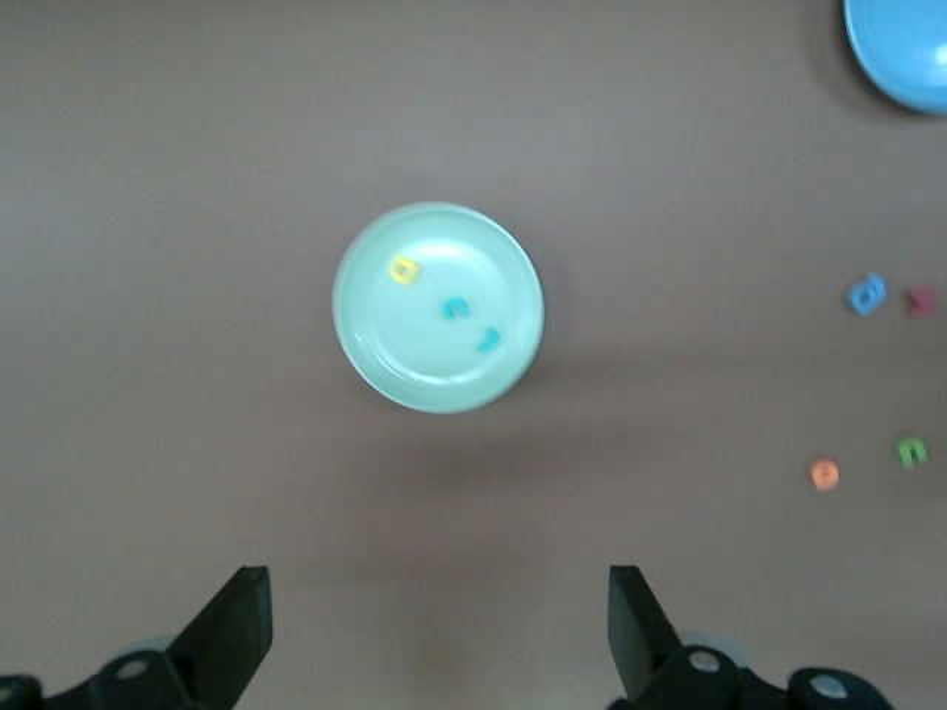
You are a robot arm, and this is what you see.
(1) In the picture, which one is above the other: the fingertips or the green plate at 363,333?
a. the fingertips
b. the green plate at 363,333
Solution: b. the green plate at 363,333
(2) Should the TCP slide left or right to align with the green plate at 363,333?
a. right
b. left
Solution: b. left
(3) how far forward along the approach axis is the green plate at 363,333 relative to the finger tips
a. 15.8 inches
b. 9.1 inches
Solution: a. 15.8 inches
